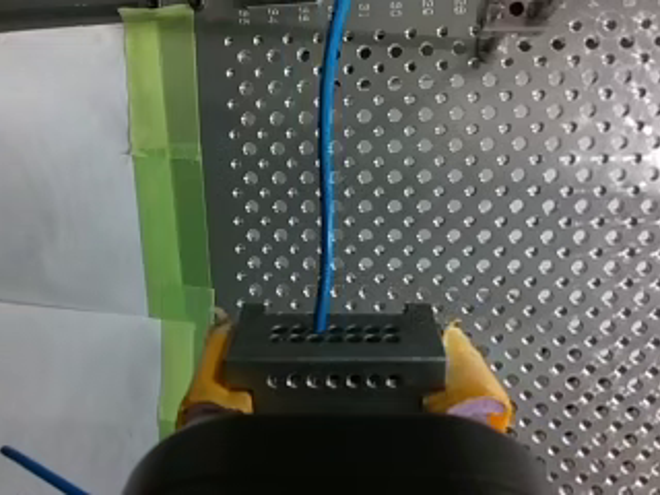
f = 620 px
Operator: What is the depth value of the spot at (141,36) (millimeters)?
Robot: 426 mm.
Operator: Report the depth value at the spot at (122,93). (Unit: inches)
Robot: 17.1 in.
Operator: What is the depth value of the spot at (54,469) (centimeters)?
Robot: 50.8 cm.
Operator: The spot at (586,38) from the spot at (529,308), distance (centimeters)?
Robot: 17.5 cm.
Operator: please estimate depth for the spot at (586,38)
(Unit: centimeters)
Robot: 38.8 cm.
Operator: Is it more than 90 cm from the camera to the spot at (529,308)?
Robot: Nope.
